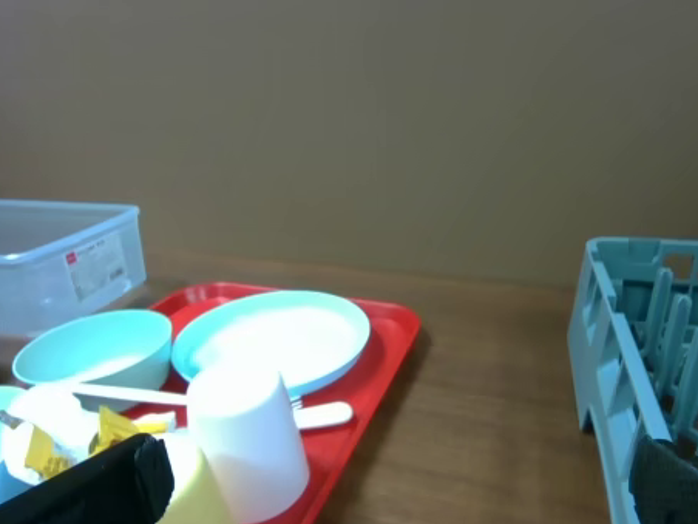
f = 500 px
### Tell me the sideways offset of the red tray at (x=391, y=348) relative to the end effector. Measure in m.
0.012 metres left

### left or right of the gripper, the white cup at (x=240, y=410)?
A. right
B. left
B.

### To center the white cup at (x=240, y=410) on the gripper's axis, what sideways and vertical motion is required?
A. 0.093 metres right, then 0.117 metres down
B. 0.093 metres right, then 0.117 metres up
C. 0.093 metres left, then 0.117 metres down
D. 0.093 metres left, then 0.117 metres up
C.

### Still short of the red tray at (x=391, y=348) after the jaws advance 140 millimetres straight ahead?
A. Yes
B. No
A.

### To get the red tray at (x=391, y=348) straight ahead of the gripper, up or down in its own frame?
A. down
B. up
A.

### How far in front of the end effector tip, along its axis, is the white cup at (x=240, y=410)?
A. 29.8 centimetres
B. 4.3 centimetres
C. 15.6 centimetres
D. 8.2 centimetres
C.

